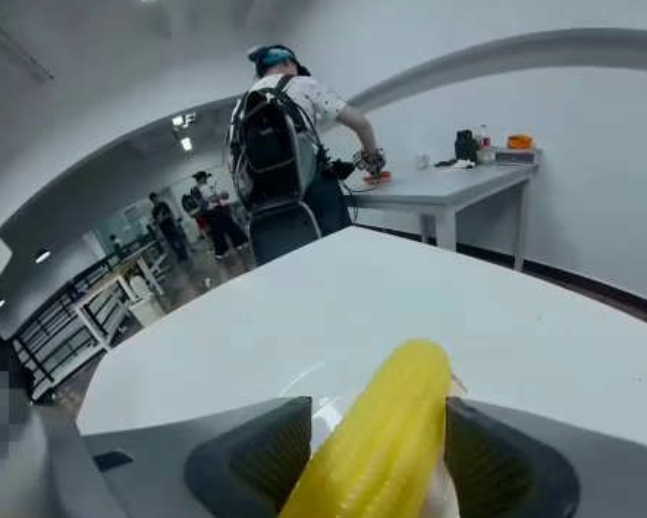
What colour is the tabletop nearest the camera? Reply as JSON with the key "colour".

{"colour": "white"}

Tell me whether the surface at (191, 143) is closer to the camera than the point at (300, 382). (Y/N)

N.

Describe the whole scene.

In the foreground, a gripper with dark textured pads has a corn cob between its jaws, above a white tabletop. Behind it, a person in a cap and a white patterned top, wearing a backpack rig, leans over a second table with several items on it. Further back, other people stand in a large room with pale walls, a railing and ceiling lights.

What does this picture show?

A gripper is holding a yellow corn cob over a white table, while a person wearing a backpack works at another table in the background.

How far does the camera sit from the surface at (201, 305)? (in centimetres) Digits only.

37.6

